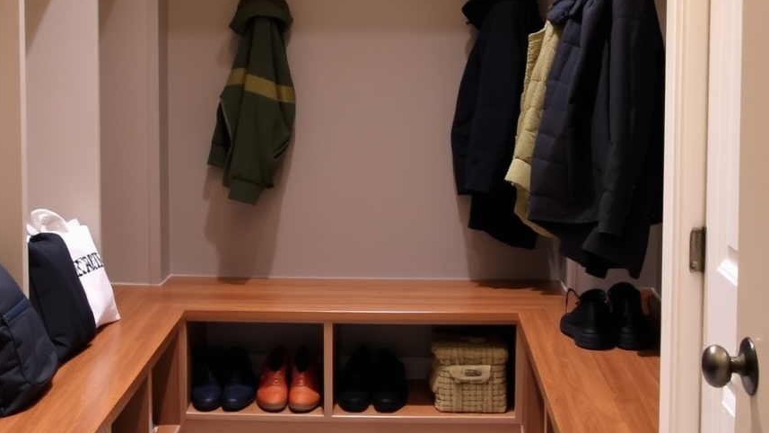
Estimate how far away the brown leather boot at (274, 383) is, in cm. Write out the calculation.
Opposite edges: (277, 346), (270, 412)
Real size across the line of sight ≈ 25.0 cm
Size in the image = √((277 − 270)² + (412 − 346)²) = 66 px
Focal length ≈ 990 px
Depth = focal length × real size ÷ size in the image = 990 × 25.0 ÷ 66 = 375.0 cm
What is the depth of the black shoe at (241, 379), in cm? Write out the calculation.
Opposite edges: (241, 347), (233, 412)
Real size across the line of sight ≈ 24.7 cm
Size in the image = √((241 − 233)² + (412 − 347)²) = 65 px
Depth = focal length × real size ÷ size in the image = 990 × 24.7 ÷ 65 = 376.2 cm
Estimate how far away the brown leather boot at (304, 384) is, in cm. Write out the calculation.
Opposite edges: (304, 346), (304, 413)
Real size across the line of sight ≈ 25.2 cm
Size in the image = 413 − 346 = 67 px
Depth = focal length × real size ÷ size in the image = 990 × 25.2 ÷ 67 = 372.4 cm
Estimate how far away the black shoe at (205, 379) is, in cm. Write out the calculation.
Opposite edges: (208, 348), (205, 412)
Real size across the line of sight ≈ 24.4 cm
Size in the image = √((208 − 205)² + (412 − 348)²) = 64 px
Depth = focal length × real size ÷ size in the image = 990 × 24.4 ÷ 64 = 377.4 cm
